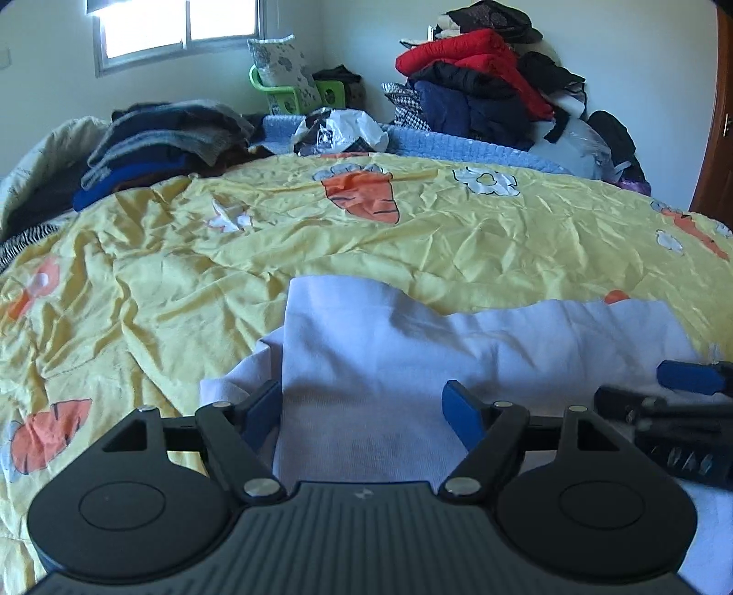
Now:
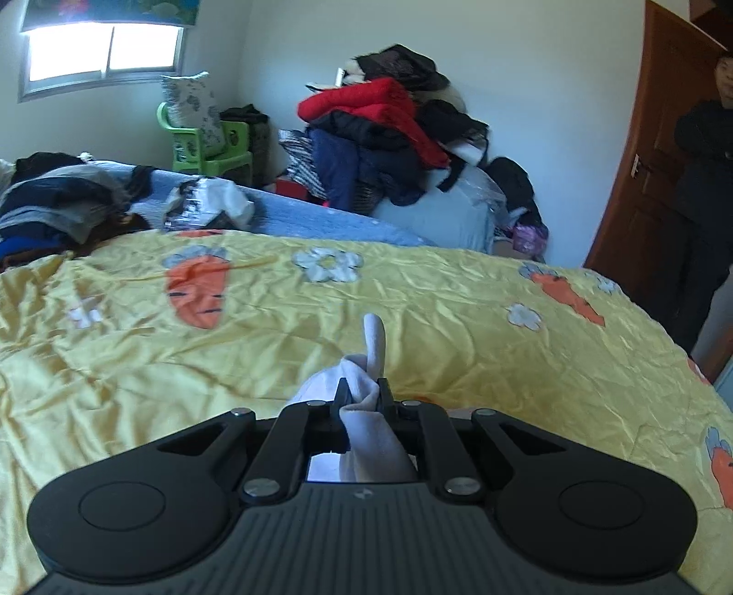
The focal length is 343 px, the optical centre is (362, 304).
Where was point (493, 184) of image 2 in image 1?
[597, 136]
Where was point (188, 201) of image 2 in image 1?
[319, 131]
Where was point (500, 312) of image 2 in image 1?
[650, 235]
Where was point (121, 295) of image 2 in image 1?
[270, 204]
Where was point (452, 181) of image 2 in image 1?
[559, 132]
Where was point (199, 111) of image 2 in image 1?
[293, 72]
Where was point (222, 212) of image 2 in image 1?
[360, 138]
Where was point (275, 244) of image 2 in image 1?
[427, 163]
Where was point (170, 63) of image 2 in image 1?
[252, 30]
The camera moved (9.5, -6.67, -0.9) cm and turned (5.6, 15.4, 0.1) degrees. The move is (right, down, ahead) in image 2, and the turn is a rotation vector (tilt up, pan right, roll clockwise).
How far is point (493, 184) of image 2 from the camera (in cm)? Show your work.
Same point in image 1: (597, 136)
Lens distortion: too large to triangulate
Depth by eye ≈ 139.7 cm
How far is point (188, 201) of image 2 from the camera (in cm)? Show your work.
Same point in image 1: (319, 131)
Lens distortion: too large to triangulate
Depth by eye ≈ 56.0 cm
